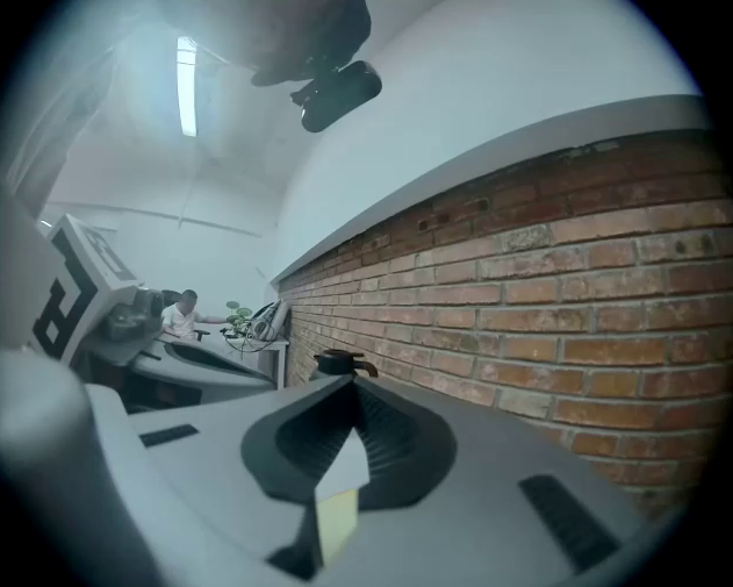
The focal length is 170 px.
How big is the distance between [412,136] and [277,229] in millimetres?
2386

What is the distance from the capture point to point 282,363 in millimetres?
1500

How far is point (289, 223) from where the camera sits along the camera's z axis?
5.170ft

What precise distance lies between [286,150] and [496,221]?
2612 mm

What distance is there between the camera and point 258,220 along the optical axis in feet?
7.22

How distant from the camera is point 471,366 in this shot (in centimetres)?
37.0

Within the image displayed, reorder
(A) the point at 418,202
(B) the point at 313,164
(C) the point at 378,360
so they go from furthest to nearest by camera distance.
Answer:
(B) the point at 313,164 → (C) the point at 378,360 → (A) the point at 418,202

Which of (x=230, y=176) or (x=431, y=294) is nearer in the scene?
(x=431, y=294)

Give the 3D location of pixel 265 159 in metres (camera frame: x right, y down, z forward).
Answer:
(-1.412, -1.894, 1.906)

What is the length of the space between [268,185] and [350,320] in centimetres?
278.8

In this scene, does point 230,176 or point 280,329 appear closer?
point 280,329

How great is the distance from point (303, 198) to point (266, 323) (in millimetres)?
1099

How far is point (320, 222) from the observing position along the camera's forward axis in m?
0.88

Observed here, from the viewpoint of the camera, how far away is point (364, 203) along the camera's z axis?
56.7 centimetres

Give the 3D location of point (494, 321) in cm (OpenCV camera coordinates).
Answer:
(28.9, 6.3, 34.7)

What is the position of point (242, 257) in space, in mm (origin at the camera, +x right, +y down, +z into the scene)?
(-1679, -490, 2050)

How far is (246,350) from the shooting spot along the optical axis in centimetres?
124.7

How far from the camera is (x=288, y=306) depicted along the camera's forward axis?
1595mm

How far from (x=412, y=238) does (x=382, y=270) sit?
167mm

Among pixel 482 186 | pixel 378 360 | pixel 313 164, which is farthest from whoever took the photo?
pixel 313 164

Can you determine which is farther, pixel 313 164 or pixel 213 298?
pixel 213 298

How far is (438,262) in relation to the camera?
1.594ft

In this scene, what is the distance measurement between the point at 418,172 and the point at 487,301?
35.9cm
